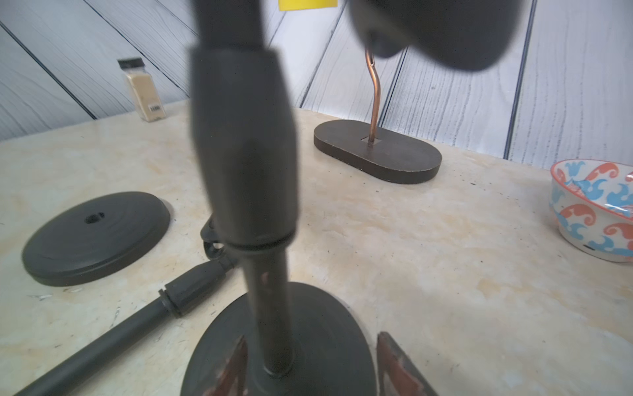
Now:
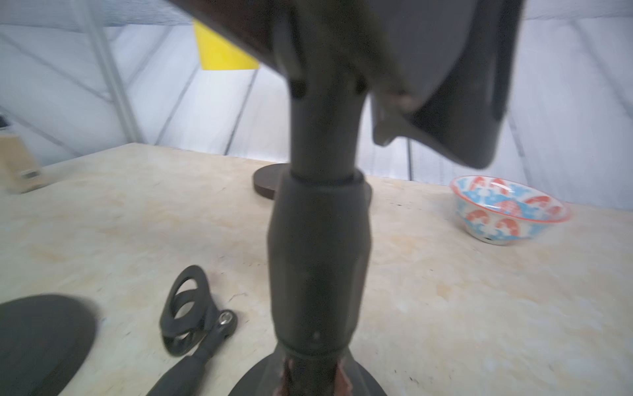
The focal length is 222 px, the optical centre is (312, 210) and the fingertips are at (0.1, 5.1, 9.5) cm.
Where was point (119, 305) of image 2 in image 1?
[186, 213]
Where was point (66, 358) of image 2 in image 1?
[146, 237]
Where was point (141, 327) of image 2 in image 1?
[195, 232]
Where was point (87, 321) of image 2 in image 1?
[164, 217]
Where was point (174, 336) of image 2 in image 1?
[210, 243]
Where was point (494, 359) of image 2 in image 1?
[521, 376]
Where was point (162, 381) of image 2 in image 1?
[191, 270]
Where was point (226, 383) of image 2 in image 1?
[239, 291]
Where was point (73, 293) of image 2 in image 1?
[162, 197]
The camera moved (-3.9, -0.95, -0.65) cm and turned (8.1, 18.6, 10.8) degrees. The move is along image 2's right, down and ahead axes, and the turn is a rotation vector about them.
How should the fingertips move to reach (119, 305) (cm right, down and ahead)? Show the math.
Match in image 1: (186, 213)
Lens distortion: small
With the camera's turn undone = (186, 213) rotated by (-8.1, -18.6, -10.8) degrees = (67, 291)
Disparity in x = 67 - 119 = -52 px
Pixels from centre = 67 - 312 = -245 px
Depth = (focal length * move right - pixels from centre * move ahead) / disparity = (222 * (-3.9) - (-245) * (-0.65)) / (-52) = (-865.8 - 159.25) / (-52) = -1025.05 / (-52) = 19.7 cm
Right of the camera ~ -17.2 cm
Down from the camera ~ 7.8 cm
From the fingertips = (right, down, depth) - fingertips = (-17.2, 7.8, 19.7) - (0.1, 5.1, 9.5) = (-17.3, 2.7, 10.2) cm
Between the fingers? no
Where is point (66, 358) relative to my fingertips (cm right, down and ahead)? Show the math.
Match in image 1: (146, 237)
Lens distortion: small
With the camera's turn undone = (146, 237) rotated by (-8.1, -18.6, -10.8) degrees = (-6, 343)
Disparity in x = -6 - 66 = -72 px
Pixels from centre = -6 - 312 = -318 px
Depth = (focal length * move right - pixels from centre * move ahead) / disparity = (222 * (-3.9) - (-318) * (-0.65)) / (-72) = (-865.8 - 206.7) / (-72) = -1072.5 / (-72) = 14.9 cm
Right of the camera ~ -16.6 cm
Down from the camera ~ 9.3 cm
From the fingertips = (right, down, depth) - fingertips = (-16.6, 9.3, 14.9) - (0.1, 5.1, 9.5) = (-16.7, 4.2, 5.4) cm
Between the fingers? no
